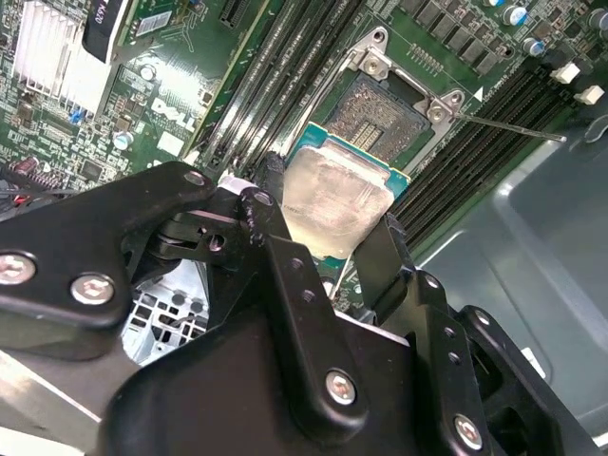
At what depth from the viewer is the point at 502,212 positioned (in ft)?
0.754

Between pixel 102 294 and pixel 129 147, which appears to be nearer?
pixel 102 294

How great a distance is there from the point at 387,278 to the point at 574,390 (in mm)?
96

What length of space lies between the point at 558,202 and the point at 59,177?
0.299 meters

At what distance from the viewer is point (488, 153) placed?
0.224 meters

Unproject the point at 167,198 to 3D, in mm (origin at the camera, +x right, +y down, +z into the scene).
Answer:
(-33, -7, 91)

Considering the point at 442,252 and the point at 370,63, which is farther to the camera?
the point at 442,252

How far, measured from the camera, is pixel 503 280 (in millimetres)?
205

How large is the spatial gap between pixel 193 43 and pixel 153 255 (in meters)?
0.143

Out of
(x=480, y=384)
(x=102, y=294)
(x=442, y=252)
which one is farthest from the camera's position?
(x=442, y=252)

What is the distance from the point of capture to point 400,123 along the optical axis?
21.5 centimetres

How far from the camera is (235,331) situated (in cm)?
7.0

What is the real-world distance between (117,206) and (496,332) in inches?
4.08

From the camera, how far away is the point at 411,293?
0.370 ft

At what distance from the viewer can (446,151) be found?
8.83 inches

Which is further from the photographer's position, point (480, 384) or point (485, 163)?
point (485, 163)

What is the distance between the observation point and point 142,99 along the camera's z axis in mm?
212

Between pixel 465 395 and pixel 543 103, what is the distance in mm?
194

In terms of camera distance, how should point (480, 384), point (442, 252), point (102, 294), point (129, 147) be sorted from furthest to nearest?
point (442, 252) > point (129, 147) > point (480, 384) > point (102, 294)

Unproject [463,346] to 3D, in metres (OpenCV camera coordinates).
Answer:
(0.039, 0.029, 0.091)

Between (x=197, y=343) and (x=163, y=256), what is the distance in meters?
0.038

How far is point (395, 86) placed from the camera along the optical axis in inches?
8.03

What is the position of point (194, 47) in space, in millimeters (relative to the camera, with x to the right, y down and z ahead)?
(-56, -94, 196)
